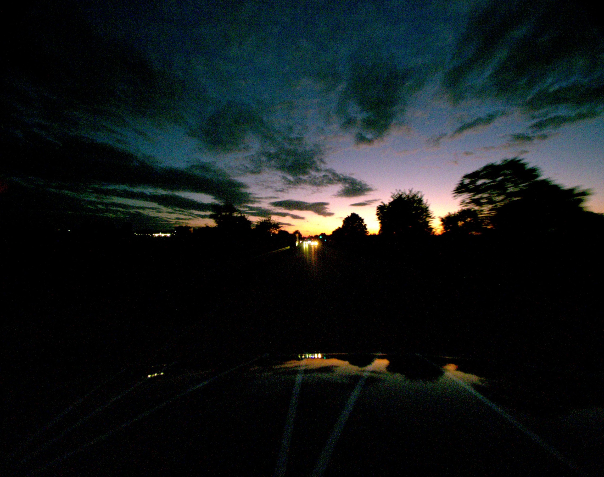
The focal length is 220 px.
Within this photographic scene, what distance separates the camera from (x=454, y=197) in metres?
28.3

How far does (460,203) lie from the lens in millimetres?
28919

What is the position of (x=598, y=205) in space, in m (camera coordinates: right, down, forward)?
(19.42, -2.20, 14.10)

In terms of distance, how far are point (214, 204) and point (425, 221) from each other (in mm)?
46994

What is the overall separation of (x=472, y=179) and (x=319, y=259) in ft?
77.4

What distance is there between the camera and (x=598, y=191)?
46.0ft

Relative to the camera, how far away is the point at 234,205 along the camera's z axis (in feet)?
183

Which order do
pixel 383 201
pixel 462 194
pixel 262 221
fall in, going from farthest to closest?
pixel 262 221 > pixel 383 201 > pixel 462 194

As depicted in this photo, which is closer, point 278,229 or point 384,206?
point 384,206

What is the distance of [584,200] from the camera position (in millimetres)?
17873

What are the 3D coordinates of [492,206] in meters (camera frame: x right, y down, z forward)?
(21.22, -3.61, 24.18)

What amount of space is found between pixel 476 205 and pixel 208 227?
42.1 metres

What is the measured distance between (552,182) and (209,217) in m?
57.4

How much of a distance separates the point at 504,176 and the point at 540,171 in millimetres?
2918

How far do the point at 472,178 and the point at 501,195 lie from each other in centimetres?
357

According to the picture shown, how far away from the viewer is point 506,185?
2357cm

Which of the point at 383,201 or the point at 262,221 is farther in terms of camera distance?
the point at 262,221

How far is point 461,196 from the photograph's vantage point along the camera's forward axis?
27078mm

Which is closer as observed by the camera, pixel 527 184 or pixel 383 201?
pixel 527 184

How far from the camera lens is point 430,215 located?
137ft

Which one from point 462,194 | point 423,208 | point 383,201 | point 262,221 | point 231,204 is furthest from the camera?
point 262,221

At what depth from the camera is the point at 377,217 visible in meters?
51.5

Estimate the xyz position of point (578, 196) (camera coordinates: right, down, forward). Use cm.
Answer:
(2317, -349, 1811)
